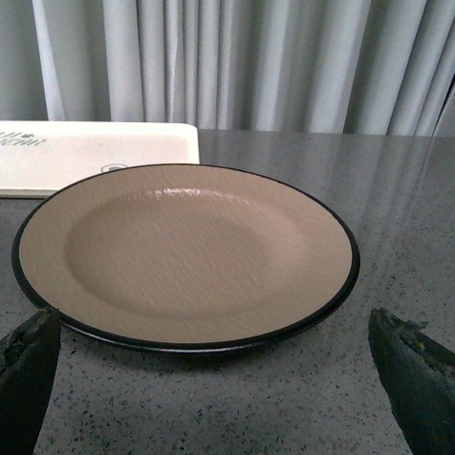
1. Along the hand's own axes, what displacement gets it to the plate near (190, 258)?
0.3 centimetres to the right, then 8.9 centimetres down, then 16.3 centimetres forward
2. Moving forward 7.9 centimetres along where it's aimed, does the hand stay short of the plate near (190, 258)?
yes
